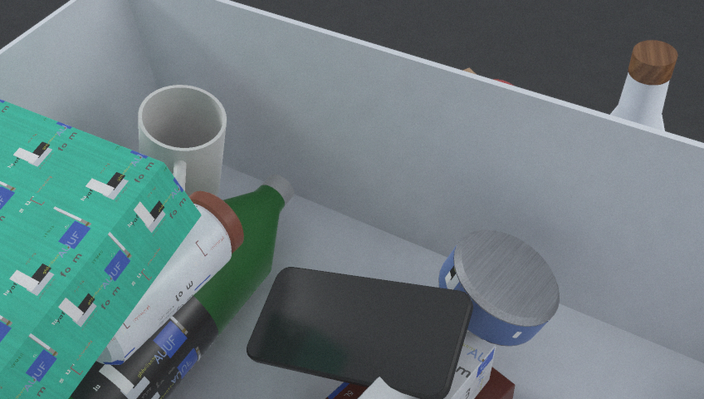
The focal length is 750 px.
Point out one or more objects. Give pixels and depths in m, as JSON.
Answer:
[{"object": "mug", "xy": [184, 128], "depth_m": 0.683}, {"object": "can", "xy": [501, 286], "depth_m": 0.529}, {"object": "phone", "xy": [363, 330], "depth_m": 0.524}]

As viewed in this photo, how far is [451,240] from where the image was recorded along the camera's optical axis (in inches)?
26.86

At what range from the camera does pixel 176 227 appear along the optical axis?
1.639 feet

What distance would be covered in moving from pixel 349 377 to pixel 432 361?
0.06m

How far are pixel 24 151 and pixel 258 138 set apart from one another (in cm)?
26.8

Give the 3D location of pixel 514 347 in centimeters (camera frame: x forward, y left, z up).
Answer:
(63.3, -13.7, -12.5)

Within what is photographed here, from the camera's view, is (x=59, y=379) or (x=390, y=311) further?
(x=390, y=311)

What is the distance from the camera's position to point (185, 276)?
543mm

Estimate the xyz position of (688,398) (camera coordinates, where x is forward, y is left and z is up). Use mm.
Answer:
(592, -266, -157)

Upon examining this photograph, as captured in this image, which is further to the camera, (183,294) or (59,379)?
(183,294)

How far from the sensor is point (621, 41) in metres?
2.28

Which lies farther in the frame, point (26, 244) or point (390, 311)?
point (390, 311)

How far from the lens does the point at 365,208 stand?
72.0 cm

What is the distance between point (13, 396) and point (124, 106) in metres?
0.38

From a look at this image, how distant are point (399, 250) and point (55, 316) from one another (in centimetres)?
35.5

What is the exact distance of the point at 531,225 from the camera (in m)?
0.61

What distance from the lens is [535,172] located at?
567 mm

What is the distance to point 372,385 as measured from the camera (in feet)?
1.61
